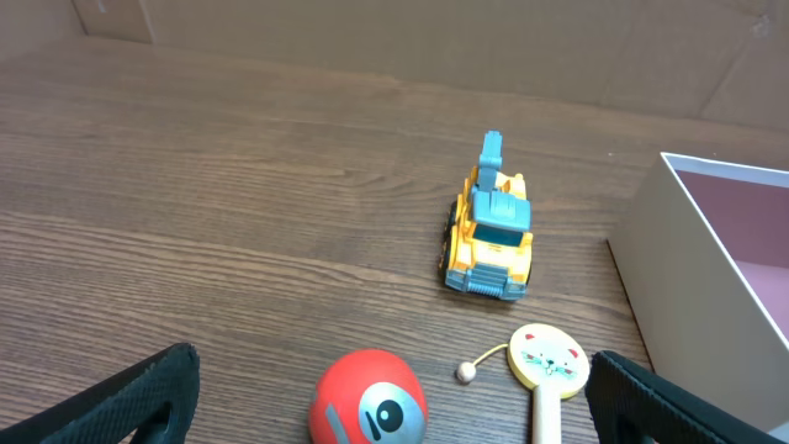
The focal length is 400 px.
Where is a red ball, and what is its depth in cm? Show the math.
Position in the image: (367, 397)
Edge pixels: (316, 396), (424, 396)
Apparent size = 424 − 316 = 108 px
Physical size ≈ 5.1 cm
Distance = focal length × physical size / apparent size = 400 × 5.1 / 108 = 18.9 cm
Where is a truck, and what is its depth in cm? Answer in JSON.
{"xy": [492, 234], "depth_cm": 27.0}
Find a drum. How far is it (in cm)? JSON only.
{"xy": [547, 361], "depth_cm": 25.2}
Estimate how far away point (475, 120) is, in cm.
50.9
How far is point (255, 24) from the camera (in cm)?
55.8
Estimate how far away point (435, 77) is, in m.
0.578
